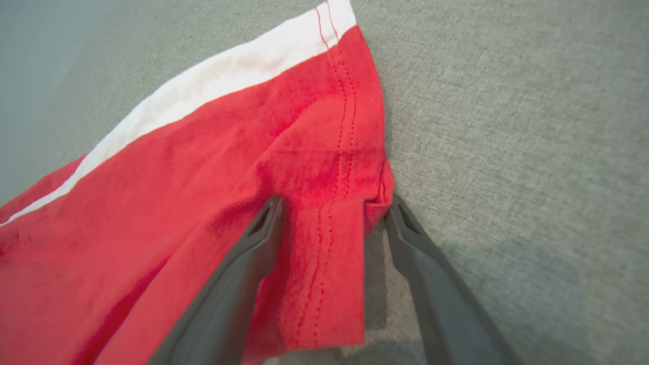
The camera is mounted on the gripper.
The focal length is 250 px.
Prompt: Where along the depth axis is point (186,105), counting from the camera?
a) 28.3cm
b) 14.4cm
Response: b)

Prompt: Please tell me the depth of point (504,311) as seen from the camera.
a) 10.2cm
b) 7.0cm
c) 14.6cm
d) 21.1cm
Response: b)

Prompt: the depth at point (66,282)?
a) 2.8cm
b) 8.0cm
c) 4.8cm
d) 13.5cm
Response: d)

